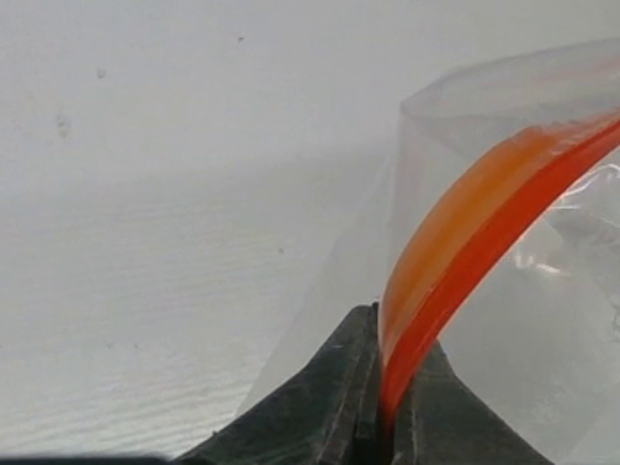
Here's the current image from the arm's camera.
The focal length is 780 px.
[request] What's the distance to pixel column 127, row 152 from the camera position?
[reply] Approximately 40.8 centimeters
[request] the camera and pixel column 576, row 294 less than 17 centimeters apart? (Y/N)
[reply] N
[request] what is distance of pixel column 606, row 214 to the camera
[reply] Approximately 42.8 centimeters
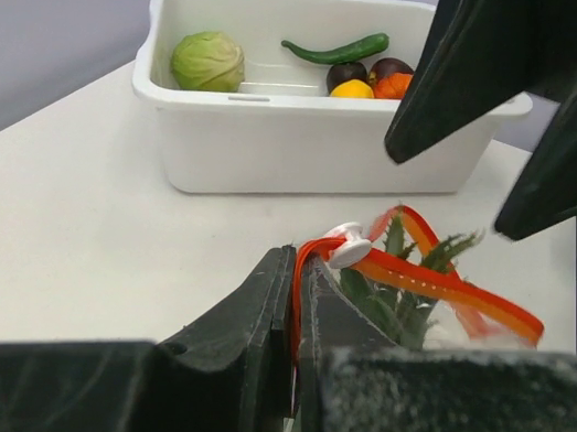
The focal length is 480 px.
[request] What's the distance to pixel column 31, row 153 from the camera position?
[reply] Approximately 58.2 centimeters
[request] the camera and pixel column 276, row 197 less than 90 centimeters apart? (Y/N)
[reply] Y
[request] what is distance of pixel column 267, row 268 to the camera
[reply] Approximately 12.5 centimeters
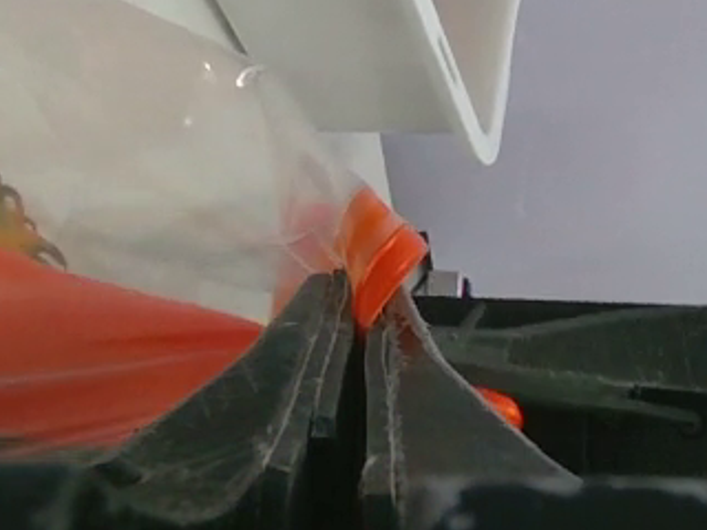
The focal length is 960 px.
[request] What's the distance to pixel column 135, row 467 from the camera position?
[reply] Approximately 8.0 centimeters
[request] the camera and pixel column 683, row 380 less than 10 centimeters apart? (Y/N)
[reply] N
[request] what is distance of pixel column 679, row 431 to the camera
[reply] Approximately 23.3 centimeters
